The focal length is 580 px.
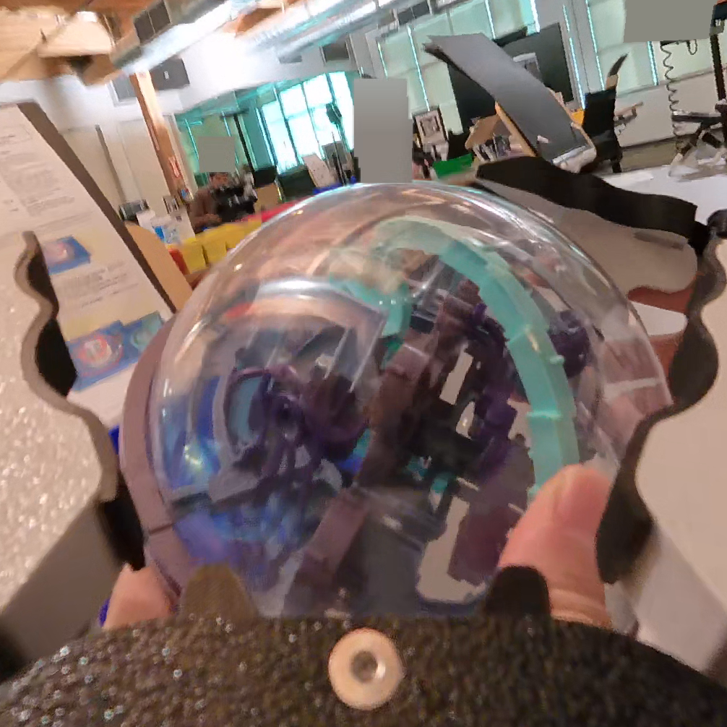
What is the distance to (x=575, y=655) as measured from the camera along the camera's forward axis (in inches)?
2.20

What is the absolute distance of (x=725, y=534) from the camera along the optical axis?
2.71 inches

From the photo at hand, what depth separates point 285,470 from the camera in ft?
0.449

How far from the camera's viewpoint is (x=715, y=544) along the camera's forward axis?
0.068 meters

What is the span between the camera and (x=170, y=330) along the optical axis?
6.24 inches

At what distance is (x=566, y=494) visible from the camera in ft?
0.429

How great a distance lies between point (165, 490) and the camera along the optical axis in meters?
0.144

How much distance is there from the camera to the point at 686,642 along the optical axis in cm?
6.8

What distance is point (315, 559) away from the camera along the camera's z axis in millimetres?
134
